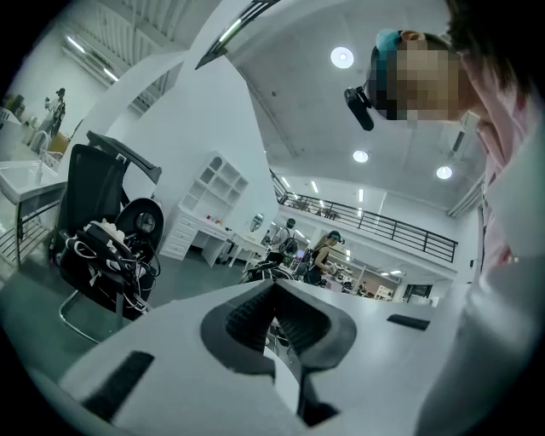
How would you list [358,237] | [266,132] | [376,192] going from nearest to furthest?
[358,237] → [376,192] → [266,132]

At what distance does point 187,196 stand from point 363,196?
634.2cm

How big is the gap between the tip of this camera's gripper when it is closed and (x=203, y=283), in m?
2.005

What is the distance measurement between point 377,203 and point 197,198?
6.644m

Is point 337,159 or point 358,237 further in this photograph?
point 337,159

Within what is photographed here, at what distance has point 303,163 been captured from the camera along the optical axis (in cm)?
604.9

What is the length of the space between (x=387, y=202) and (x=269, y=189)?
4928mm

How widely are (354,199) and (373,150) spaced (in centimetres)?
237.5

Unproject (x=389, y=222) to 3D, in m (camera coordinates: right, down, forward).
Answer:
(4.410, 0.224, 3.807)

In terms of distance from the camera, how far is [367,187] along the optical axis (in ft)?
15.255

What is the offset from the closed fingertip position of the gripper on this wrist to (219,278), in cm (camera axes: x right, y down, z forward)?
(-92.7, 102.1, 191.5)

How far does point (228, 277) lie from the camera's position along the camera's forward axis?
88.35 inches

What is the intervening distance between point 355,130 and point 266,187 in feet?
12.855

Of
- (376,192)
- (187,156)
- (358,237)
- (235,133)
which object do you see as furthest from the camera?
(376,192)

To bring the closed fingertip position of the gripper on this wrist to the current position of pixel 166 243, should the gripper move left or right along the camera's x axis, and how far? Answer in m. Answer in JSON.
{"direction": "left", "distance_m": 1.544}

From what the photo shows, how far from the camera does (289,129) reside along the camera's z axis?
505.4 centimetres

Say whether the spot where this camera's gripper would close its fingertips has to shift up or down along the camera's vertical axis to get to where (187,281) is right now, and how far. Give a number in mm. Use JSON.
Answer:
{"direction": "down", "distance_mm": 805}

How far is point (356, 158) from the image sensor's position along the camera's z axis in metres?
3.959

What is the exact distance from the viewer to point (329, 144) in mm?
4640

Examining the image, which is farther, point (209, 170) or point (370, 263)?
point (370, 263)

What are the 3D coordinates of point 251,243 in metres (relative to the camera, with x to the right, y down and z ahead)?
(-0.497, 0.649, 3.083)

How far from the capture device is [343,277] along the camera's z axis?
153.83 inches

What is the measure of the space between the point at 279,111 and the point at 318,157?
2703 mm

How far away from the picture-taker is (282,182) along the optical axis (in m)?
6.995

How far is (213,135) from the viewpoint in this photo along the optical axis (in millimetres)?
1992

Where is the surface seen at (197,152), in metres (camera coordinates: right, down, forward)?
(-1.292, -1.122, 1.896)
